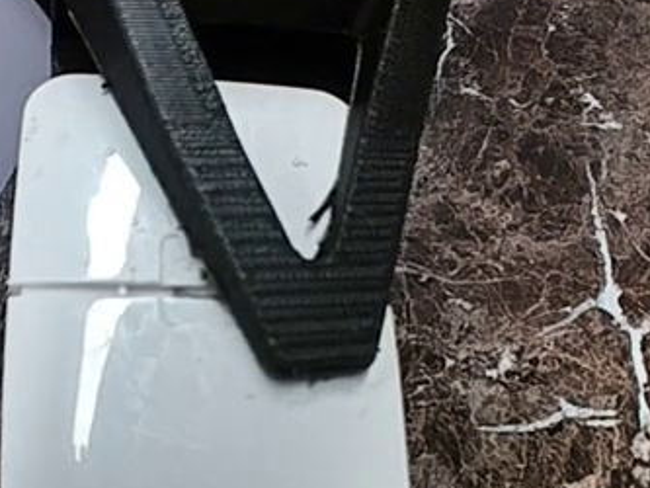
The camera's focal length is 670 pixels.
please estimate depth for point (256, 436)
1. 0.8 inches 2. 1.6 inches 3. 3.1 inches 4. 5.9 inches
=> 3. 3.1 inches
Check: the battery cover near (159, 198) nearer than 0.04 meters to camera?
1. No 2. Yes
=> 1. No
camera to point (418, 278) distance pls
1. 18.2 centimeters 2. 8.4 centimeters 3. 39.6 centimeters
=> 3. 39.6 centimeters
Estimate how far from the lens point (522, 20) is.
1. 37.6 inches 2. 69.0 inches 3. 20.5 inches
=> 3. 20.5 inches
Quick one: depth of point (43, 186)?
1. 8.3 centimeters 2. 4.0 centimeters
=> 1. 8.3 centimeters
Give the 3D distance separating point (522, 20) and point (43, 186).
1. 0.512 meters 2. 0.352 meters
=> 1. 0.512 meters
